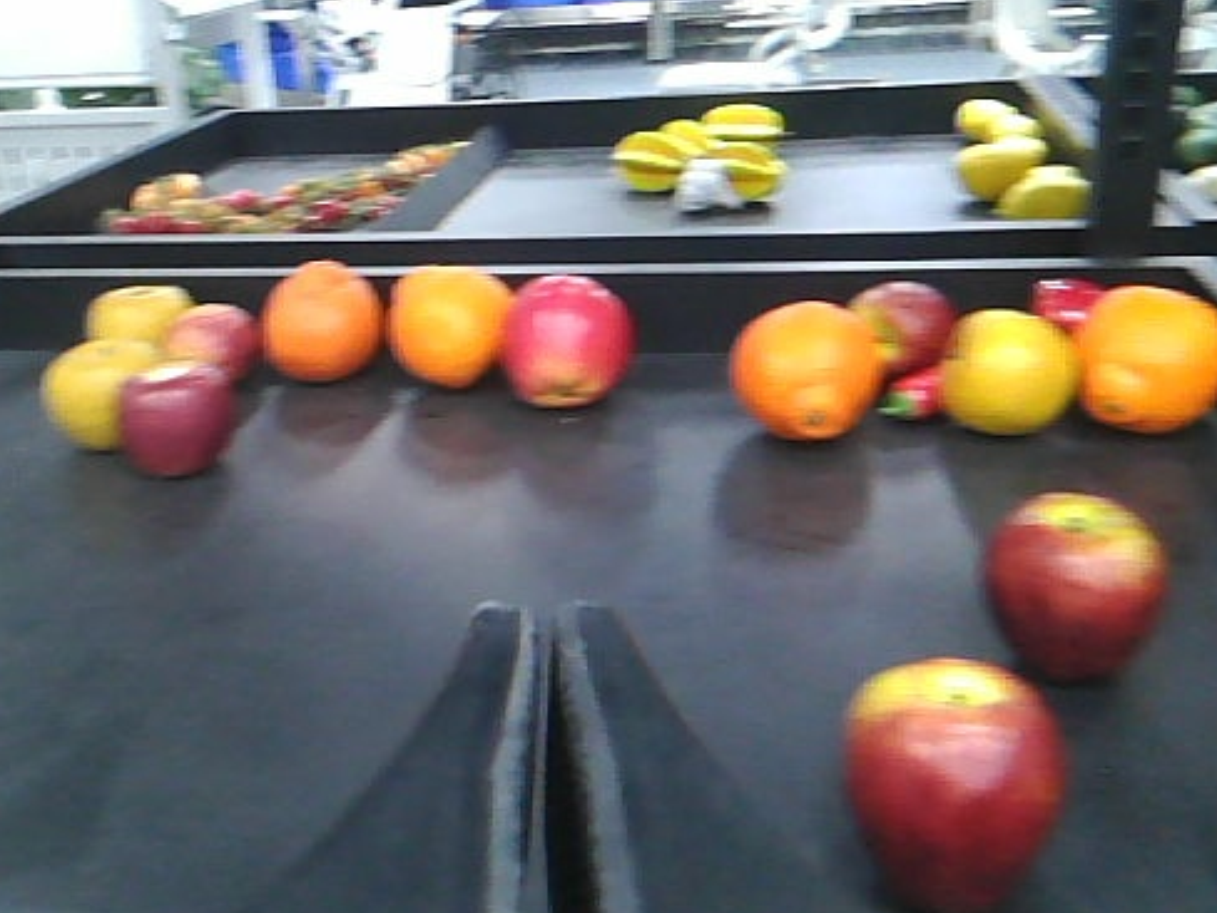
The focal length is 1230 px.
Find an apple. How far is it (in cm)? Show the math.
Position in the image: (954, 740)
Endpoints: (847, 788), (1063, 788)
Size in pixels = 1063 − 847 = 216 px
Real size ≈ 7.1 cm
Distance = focal length × real size ÷ size in pixels = 1230 × 7.1 ÷ 216 = 40.4 cm
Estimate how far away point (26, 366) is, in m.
1.072
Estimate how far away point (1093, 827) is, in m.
0.475
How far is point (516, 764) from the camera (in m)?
0.087
